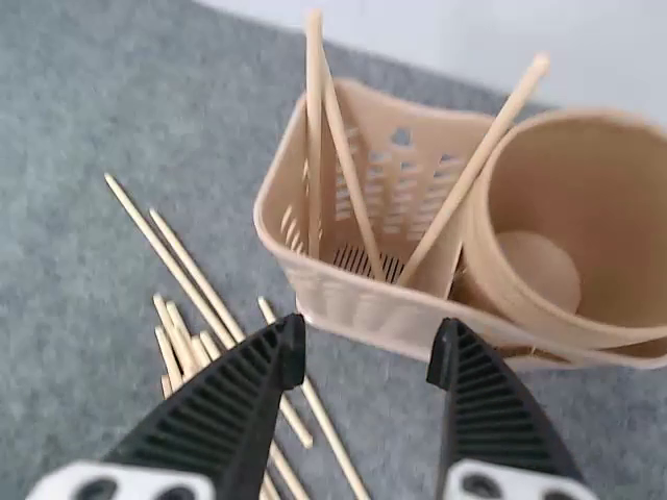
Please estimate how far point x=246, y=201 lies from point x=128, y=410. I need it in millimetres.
around 153 mm
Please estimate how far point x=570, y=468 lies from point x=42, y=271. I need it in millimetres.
around 335 mm
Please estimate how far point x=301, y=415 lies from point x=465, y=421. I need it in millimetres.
around 214 mm
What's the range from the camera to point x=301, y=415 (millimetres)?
around 287 mm
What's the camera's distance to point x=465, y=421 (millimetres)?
around 90 mm
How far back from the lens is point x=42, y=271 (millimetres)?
around 313 mm
